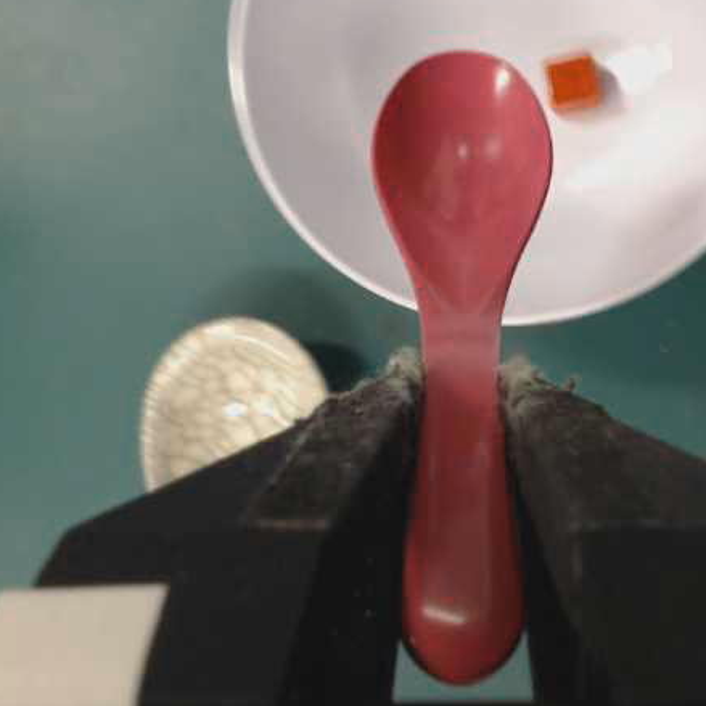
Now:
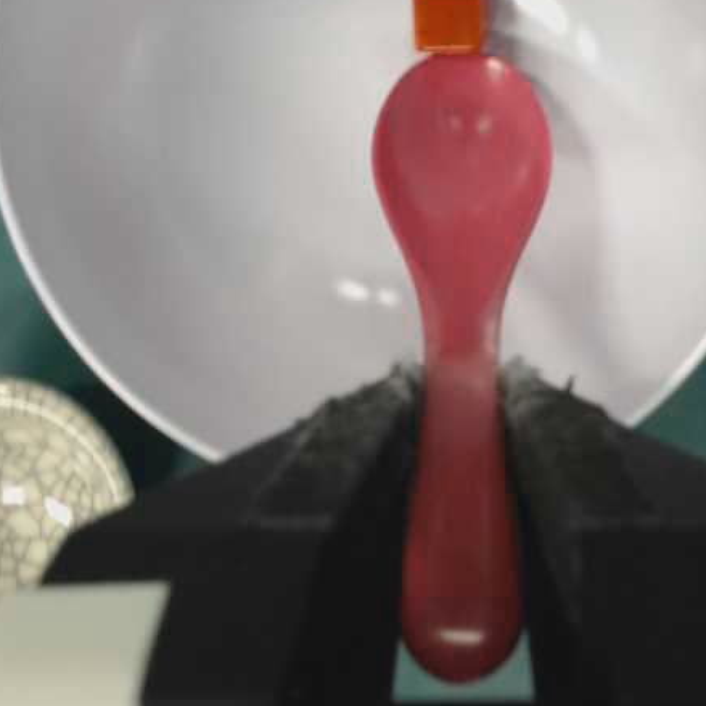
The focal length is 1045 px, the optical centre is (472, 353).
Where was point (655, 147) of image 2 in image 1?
out of view
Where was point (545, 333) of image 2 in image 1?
[640, 226]
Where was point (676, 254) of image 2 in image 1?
out of view
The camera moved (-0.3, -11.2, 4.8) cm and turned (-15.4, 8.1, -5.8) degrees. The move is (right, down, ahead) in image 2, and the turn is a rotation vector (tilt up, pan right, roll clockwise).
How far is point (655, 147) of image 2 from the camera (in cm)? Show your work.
Same point in image 1: out of view, so can't triangulate
Depth by eye ≈ 24.3 cm
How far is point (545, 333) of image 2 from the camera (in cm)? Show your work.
Same point in image 1: (640, 226)
Lens distortion: small
Corrected for the turn = (640, 226) rotated by (15.4, -8.1, 5.8) degrees = (524, -60)
Disparity in y = -60 - 333 = -393 px
Pixels from centre = -60 - 353 = -413 px
Depth = (focal length × move down - pixels from centre × move ahead) / disparity = (1045 × (-11.2) - (-413) × 4.8) / (-393) = (-11704 - (-1982.4)) / (-393) = -9721.6 / (-393) = 24.7 cm
